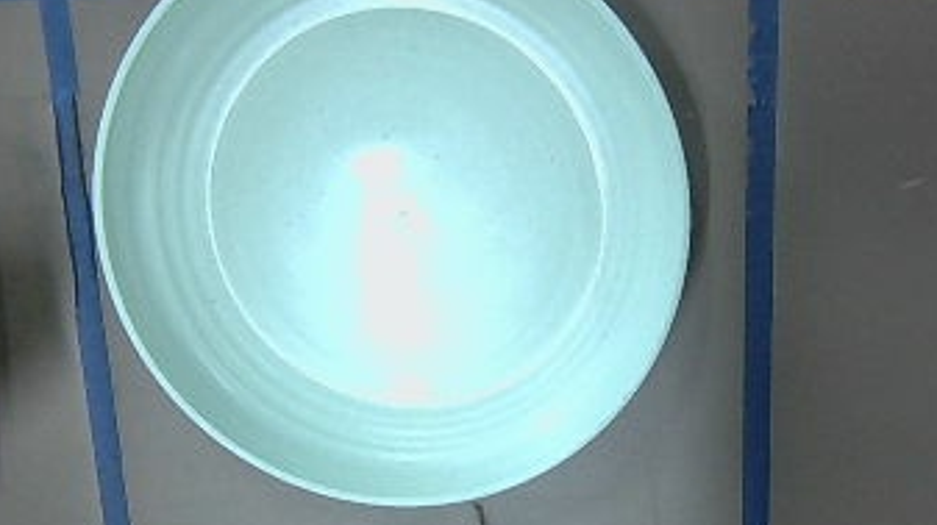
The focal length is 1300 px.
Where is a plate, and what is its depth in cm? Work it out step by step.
Position in the image: (393, 173)
Endpoints: (95, 204), (688, 204)
Span in the image = 688 - 95 = 593 px
True span ~ 19.5 cm
Depth = focal length * true span / span in the image = 1300 * 19.5 / 593 = 42.7 cm
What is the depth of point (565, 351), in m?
0.452
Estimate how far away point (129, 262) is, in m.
0.436
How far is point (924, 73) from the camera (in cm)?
43.3
